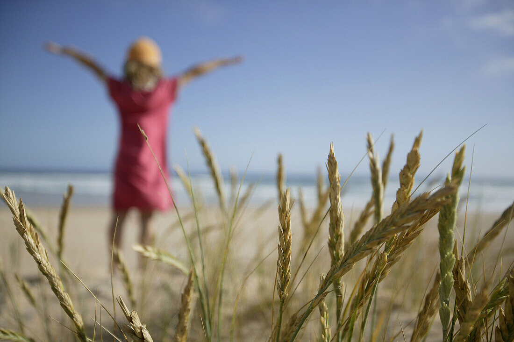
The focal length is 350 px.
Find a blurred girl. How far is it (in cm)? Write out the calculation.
Position in the image: (152, 117)
Edges: (140, 243), (144, 37)
Size in pixels = √((144 − 140)² + (243 − 37)²) = 206 px
Physical size ≈ 106.0 cm
Depth = focal length × physical size / size in pixels = 350 × 106.0 / 206 = 180.1 cm
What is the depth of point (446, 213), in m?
0.57
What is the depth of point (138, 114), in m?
1.83
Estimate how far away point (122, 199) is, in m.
1.78
